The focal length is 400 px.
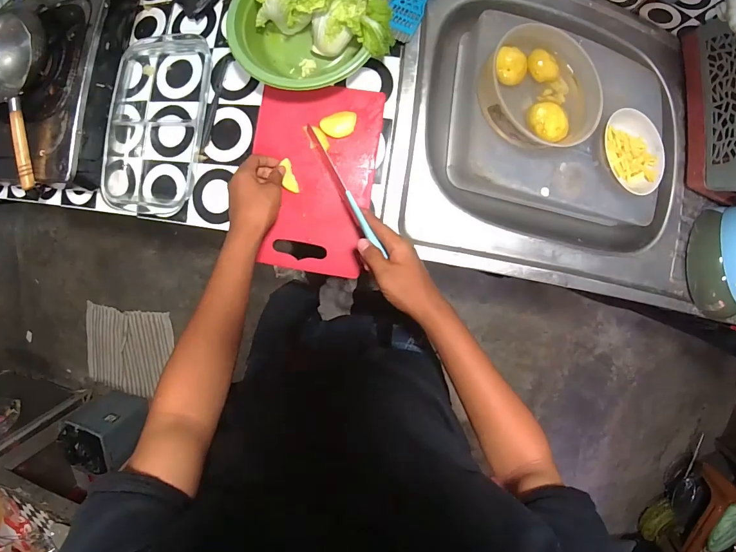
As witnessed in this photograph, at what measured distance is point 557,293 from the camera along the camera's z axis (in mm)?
1404

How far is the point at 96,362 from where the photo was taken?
5.049 ft

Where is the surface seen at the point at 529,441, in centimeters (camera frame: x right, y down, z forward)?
(18.5, 18.1, 38.7)

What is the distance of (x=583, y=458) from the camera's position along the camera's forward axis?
1.553 metres

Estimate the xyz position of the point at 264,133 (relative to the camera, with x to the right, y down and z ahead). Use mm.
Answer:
(-150, -215, 553)

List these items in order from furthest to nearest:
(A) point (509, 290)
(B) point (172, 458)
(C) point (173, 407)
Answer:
(A) point (509, 290)
(C) point (173, 407)
(B) point (172, 458)

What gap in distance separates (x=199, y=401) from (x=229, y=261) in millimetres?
169

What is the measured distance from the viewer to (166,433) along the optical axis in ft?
0.989

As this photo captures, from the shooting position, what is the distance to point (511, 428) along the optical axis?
15.57 inches

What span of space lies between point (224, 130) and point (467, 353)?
471mm

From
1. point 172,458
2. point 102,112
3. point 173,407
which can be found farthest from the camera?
point 102,112

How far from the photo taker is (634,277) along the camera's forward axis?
1.825 feet

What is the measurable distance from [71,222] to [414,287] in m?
1.629

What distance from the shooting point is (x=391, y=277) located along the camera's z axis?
452mm

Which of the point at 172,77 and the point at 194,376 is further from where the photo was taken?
the point at 172,77

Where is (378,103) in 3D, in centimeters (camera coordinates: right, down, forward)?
(2.1, -24.9, 53.8)

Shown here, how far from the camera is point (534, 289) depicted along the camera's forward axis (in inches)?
56.48

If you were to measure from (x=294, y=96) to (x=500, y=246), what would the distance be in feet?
1.235

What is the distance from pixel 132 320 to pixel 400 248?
147.5cm

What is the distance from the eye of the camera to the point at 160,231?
1.392 m

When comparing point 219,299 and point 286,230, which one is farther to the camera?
point 286,230

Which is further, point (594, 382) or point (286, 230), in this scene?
point (594, 382)

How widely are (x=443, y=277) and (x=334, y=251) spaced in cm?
87.9
